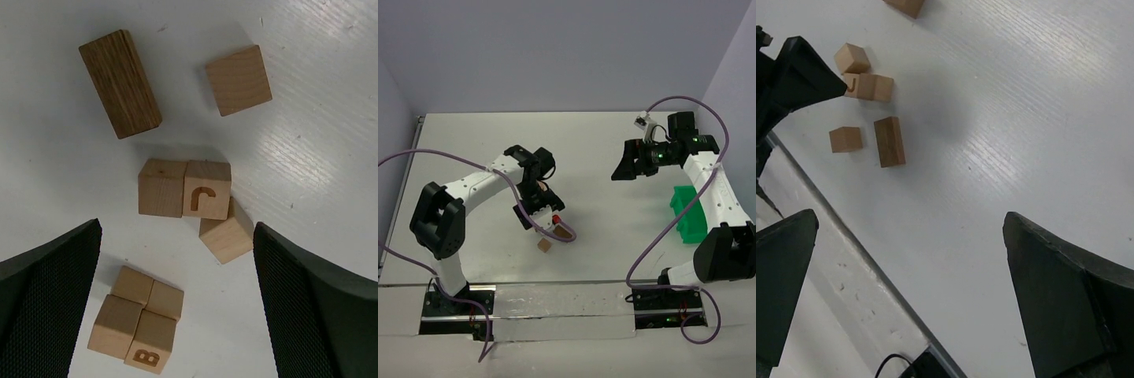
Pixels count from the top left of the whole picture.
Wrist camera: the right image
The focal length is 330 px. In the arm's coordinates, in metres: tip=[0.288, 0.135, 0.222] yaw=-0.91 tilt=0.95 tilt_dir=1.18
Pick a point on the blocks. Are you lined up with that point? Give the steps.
Blocks: pixel (867, 86)
Going straight down, the gripper lands at: (1039, 179)
Offset right in the image ≈ -0.197 m
Offset up in the image ≈ 0.105 m
Image right, in the arm's axes = (cos(yaw), sin(yaw)) = (cos(-0.91), sin(-0.91)) = (0.614, -0.790)
Image up, in the arm's axes = (-sin(yaw), cos(yaw)) = (0.790, 0.614)
Move = offset right * image right + offset up * image up = -0.197 * (0.614, -0.790) + 0.105 * (0.790, 0.614) = (-0.038, 0.220) m
Target = tip + move = (0.288, 0.135) + (-0.038, 0.220) = (0.250, 0.355) m
Distance to move = sqrt((-0.038)^2 + 0.220^2) = 0.223 m
Lined up (within 0.02 m)? 0.223 >= 0.02, so no
